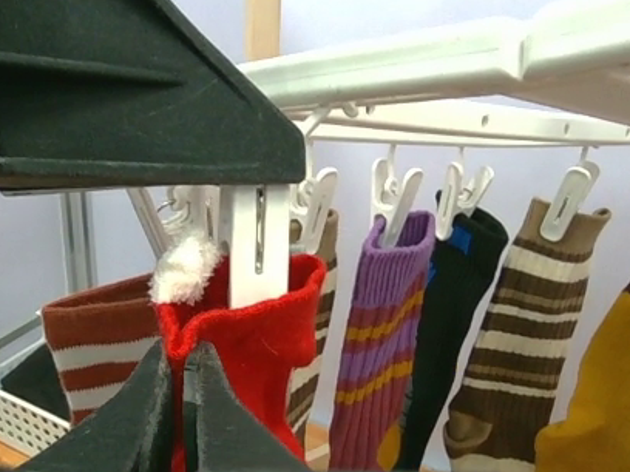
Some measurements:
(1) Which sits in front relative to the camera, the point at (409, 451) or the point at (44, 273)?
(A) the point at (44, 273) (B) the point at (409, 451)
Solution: B
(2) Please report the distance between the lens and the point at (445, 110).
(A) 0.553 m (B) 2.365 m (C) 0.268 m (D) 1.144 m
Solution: C
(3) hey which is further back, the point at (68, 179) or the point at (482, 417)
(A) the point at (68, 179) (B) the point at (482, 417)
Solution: B
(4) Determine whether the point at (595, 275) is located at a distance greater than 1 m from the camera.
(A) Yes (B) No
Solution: B
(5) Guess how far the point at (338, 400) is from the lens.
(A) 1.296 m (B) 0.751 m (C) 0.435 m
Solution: C
